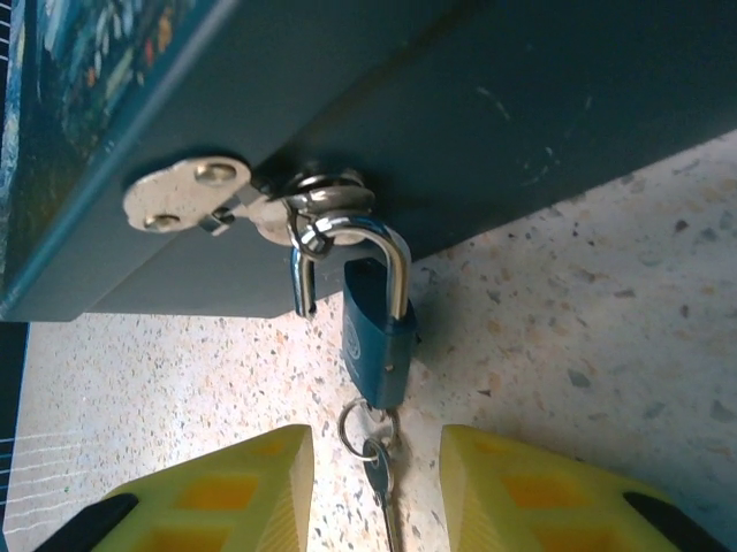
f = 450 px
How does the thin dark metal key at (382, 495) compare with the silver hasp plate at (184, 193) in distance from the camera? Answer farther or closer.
Farther.

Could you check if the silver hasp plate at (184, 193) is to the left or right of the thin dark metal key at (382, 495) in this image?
Left.

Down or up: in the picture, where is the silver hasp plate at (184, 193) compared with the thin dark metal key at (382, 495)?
Up.

